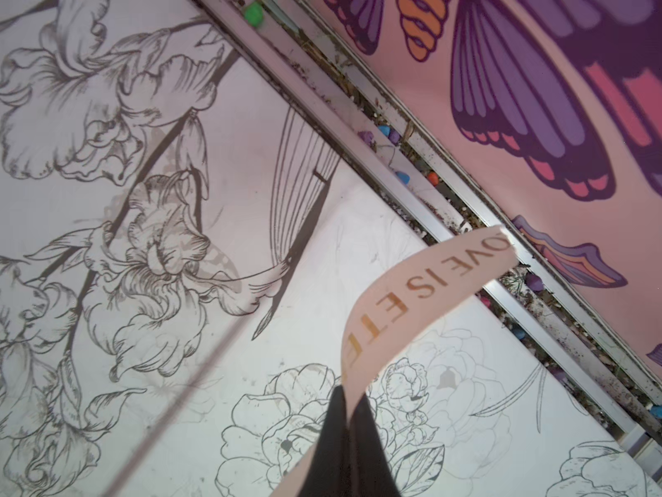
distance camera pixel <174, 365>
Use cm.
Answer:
It's about 16.8 centimetres away.
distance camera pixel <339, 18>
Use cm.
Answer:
It's about 16.9 centimetres away.
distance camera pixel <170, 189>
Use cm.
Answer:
It's about 15.6 centimetres away.
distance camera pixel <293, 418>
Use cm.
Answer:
It's about 17.2 centimetres away.
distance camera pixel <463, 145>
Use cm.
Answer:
It's about 17.2 centimetres away.
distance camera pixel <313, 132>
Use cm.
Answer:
It's about 15.3 centimetres away.
